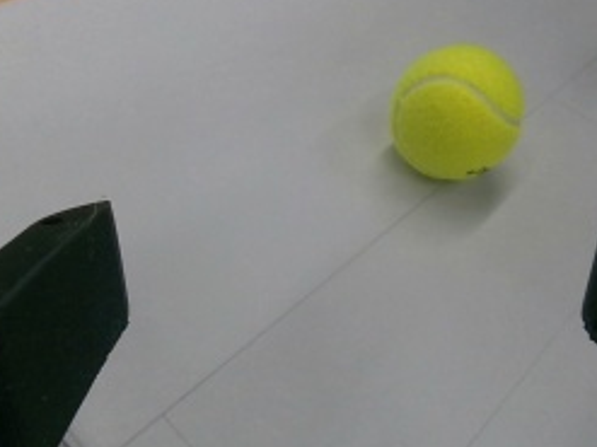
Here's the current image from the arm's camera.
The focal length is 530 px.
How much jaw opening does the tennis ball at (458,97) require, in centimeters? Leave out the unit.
6.2
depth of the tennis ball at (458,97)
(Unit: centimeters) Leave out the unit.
23.9
